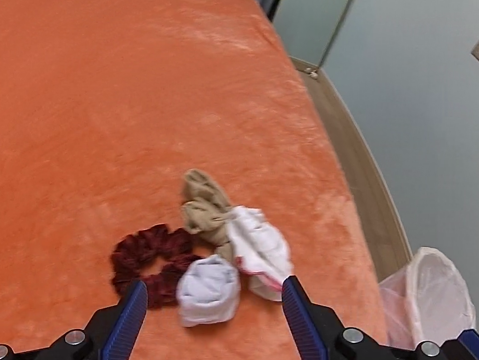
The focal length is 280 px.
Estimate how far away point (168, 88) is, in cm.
42.5
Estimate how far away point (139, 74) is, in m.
0.432
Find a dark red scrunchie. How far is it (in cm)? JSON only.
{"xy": [149, 263], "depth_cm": 25.9}
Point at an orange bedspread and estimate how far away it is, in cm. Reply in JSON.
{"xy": [31, 117], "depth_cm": 31.8}
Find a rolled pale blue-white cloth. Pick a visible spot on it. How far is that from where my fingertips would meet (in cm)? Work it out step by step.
Where the fingertips would meet: pixel (212, 281), depth: about 13.1 cm
Rolled pale blue-white cloth: pixel (207, 297), depth: about 20.2 cm
Forward = object depth - fingertip depth = 20.2 - 13.1 = 7.1 cm
Right of the fingertips: about -0.3 cm
Down from the fingertips: about 3.2 cm
Total distance = sqrt(forward^2 + right^2 + down^2) = sqrt(7.1^2 + (-0.3)^2 + 3.2^2) = 7.8 cm
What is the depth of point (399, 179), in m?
1.140
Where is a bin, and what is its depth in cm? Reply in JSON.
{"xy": [434, 295], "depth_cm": 39.8}
